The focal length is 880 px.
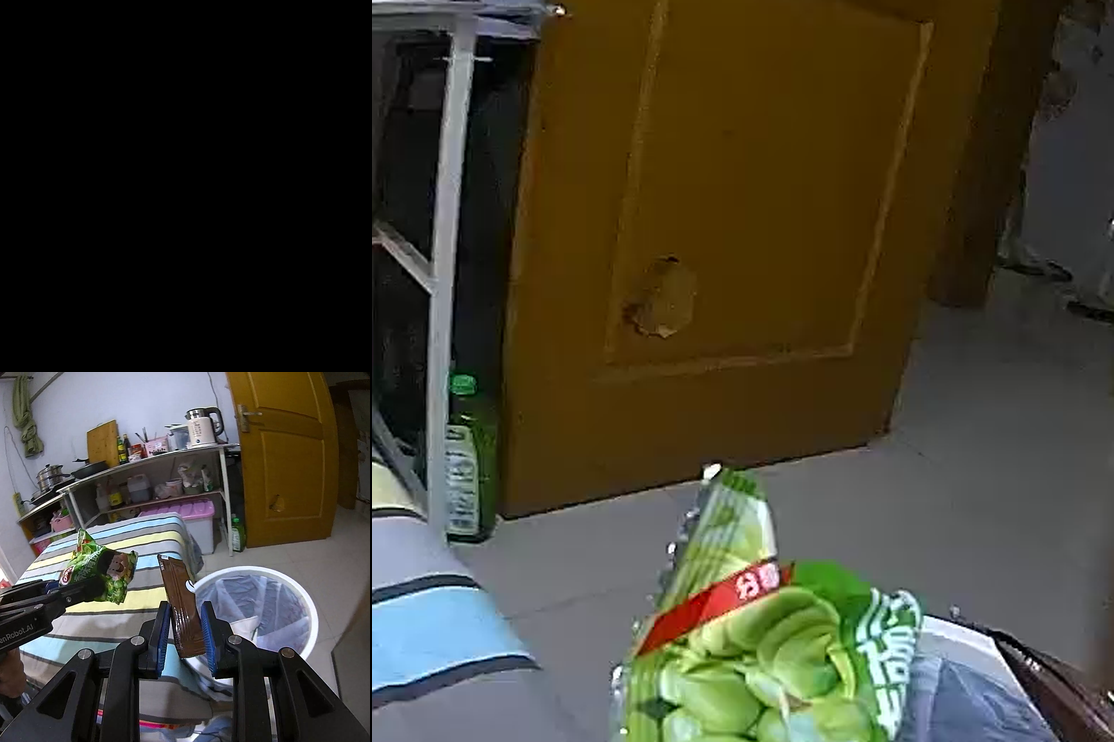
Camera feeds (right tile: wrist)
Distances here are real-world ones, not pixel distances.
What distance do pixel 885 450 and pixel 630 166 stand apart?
836 mm

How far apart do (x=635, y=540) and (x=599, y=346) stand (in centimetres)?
29.4

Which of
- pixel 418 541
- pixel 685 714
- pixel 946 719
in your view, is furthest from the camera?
pixel 946 719

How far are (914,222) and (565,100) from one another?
72.4 cm

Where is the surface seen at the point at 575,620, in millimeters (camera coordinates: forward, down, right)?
(1082, 318, -218)

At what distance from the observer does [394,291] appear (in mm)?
1237

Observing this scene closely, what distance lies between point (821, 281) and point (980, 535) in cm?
52.3

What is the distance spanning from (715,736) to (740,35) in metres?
1.19

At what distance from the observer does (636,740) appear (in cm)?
9.0

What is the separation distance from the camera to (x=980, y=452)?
1.82 meters

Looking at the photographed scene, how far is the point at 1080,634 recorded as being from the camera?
1.27 meters

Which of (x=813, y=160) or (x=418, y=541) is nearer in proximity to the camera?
(x=418, y=541)

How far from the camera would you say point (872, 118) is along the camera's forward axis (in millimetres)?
1374

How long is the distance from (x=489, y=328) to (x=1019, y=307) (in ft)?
7.94

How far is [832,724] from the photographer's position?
92mm

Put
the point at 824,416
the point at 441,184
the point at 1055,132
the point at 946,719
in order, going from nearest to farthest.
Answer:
the point at 946,719 < the point at 441,184 < the point at 824,416 < the point at 1055,132

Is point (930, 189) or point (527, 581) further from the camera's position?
point (930, 189)

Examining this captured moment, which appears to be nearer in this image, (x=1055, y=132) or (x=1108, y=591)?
(x=1108, y=591)

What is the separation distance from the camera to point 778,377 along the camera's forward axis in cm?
148.1

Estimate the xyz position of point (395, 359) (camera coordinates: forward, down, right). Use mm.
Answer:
(1275, -36, -530)

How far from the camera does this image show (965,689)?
398 millimetres

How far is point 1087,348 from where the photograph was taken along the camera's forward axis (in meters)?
2.91

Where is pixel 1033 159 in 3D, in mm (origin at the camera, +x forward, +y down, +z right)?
(3025, -815, 1041)
